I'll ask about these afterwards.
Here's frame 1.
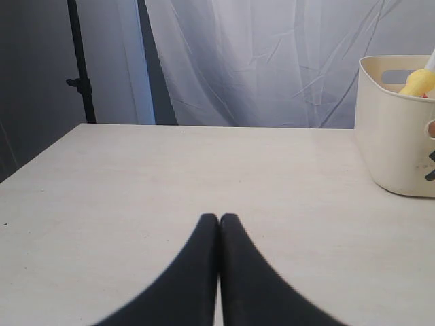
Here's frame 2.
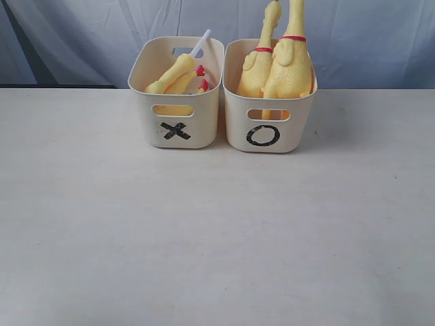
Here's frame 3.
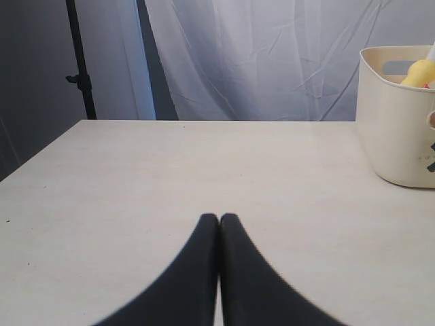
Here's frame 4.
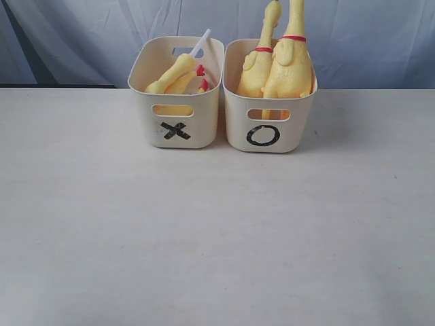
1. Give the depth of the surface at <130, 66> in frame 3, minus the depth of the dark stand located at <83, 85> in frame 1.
0.207 meters
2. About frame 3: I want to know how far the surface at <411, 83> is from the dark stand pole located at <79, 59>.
0.689 meters
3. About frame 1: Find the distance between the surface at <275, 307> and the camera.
0.064 meters
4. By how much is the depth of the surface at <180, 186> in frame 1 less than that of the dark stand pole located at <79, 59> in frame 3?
0.282 meters
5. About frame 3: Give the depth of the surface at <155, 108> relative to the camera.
1.031 meters
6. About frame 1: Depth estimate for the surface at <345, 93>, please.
0.788 meters
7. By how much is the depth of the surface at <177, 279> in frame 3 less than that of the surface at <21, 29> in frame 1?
0.957 meters
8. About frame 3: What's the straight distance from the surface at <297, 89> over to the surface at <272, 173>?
0.373 meters
